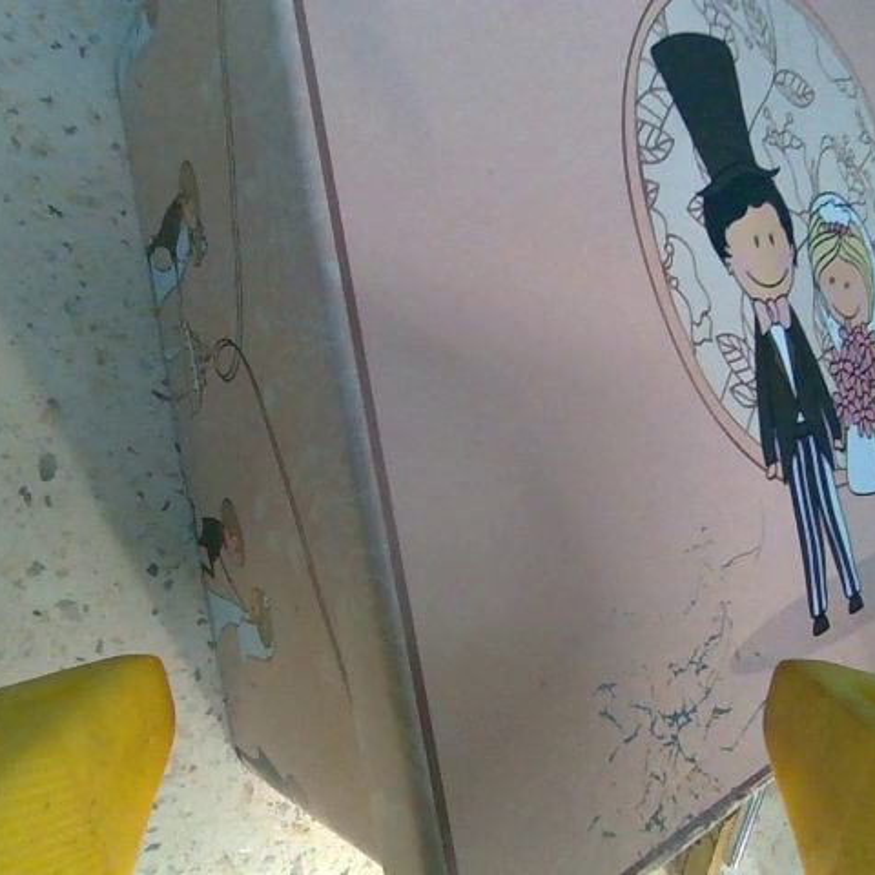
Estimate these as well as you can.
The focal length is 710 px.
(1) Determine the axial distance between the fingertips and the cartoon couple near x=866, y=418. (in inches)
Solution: 3.2 inches
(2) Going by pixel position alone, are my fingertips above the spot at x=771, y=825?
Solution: yes
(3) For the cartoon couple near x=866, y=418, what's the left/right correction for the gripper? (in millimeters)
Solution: 92 millimeters to the right
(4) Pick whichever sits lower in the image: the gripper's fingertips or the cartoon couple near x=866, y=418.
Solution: the gripper's fingertips
